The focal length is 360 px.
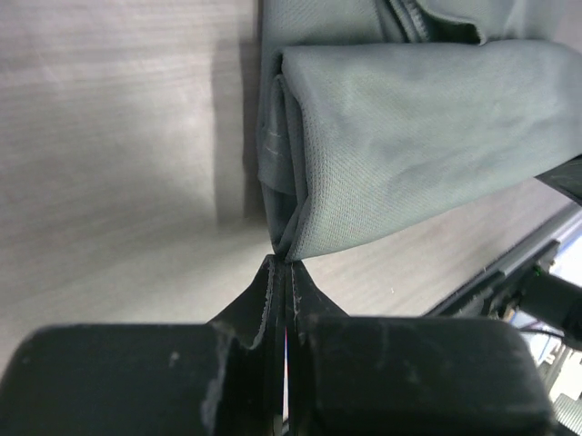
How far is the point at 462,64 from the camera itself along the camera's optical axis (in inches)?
6.60

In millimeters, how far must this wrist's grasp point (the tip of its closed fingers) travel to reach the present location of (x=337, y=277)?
73

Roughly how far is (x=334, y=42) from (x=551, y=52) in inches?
6.12

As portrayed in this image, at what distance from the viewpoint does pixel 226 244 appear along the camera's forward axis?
0.500 feet

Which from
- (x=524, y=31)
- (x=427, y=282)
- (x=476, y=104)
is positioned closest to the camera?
(x=476, y=104)

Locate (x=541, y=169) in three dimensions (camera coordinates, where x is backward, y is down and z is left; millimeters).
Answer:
(-223, -32, -158)

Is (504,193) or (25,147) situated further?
(504,193)

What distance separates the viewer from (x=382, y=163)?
14.6 cm

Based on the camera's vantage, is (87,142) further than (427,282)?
No

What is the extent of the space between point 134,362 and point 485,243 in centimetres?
38.0

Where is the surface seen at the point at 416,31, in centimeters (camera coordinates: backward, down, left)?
(-16.9, -9.0, -5.9)

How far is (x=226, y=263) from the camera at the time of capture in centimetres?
15.7

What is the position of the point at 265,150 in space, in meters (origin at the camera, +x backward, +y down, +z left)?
(-0.137, -0.027, 0.010)

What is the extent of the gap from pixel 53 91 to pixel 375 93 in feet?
0.356

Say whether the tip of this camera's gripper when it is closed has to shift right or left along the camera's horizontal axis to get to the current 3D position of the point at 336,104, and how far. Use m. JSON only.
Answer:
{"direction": "right", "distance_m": 0.020}

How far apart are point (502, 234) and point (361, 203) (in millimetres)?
305

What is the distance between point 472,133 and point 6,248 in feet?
0.652

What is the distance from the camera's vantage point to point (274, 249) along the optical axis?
5.82 inches

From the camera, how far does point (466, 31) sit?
185 millimetres

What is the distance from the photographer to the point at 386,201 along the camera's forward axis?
151 mm

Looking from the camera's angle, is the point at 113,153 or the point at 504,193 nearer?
the point at 113,153

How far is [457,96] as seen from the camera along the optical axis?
168mm

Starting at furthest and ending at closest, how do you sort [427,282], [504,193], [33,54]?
[504,193]
[427,282]
[33,54]

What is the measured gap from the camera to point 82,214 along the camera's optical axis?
11.2cm

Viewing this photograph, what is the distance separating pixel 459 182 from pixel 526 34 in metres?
0.133

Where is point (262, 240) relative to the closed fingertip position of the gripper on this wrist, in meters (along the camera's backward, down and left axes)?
(-0.015, -0.009, 0.010)

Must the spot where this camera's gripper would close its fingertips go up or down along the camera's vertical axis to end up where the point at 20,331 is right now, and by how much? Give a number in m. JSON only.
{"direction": "down", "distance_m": 0.018}
